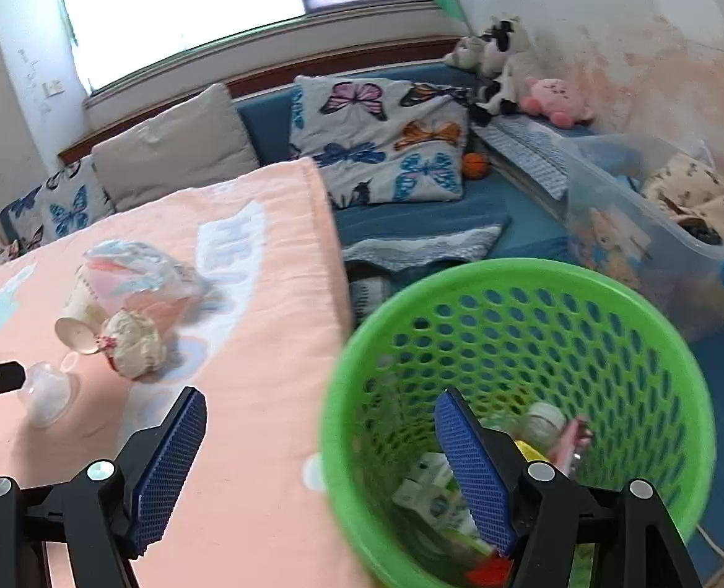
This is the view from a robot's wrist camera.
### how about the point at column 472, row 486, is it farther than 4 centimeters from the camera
yes

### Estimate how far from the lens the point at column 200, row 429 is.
roughly 10.2 centimeters

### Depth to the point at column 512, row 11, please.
roughly 100.6 centimeters

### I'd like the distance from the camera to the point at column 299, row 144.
roughly 118.9 centimeters

